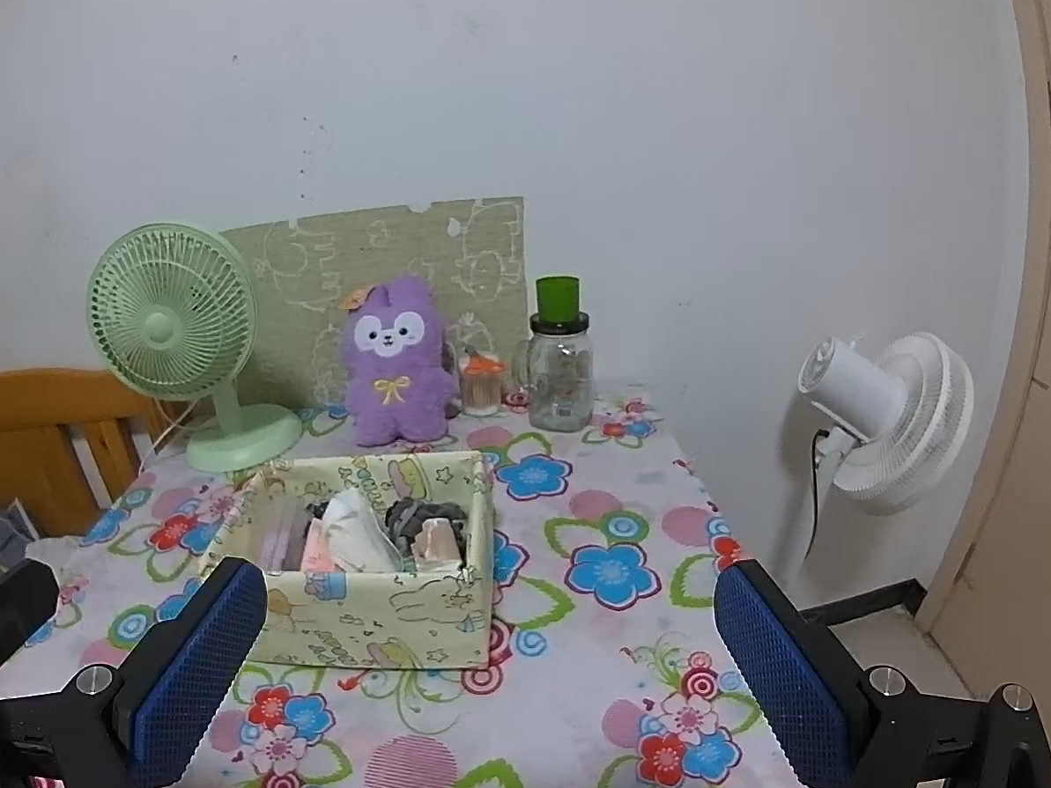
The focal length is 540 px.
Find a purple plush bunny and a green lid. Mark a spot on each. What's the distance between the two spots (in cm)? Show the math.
Purple plush bunny: at (393, 343), depth ≈ 66.8 cm
Green lid: at (559, 291), depth ≈ 61.3 cm
Difference in the image plane ≈ 20.8 cm
Depth difference = 66.8 - 61.3 = 5.5 cm
Straight-line distance = sqrt(difference in the image plane^2 + depth difference^2) = sqrt(20.8^2 + 5.5^2) = 21.5 cm
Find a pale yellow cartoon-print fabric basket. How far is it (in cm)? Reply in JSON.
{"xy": [407, 618], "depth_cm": 32.5}
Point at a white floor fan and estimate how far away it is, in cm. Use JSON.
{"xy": [901, 411], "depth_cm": 60.7}
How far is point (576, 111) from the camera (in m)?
0.642
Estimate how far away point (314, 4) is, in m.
0.558
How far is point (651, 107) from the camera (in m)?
0.638
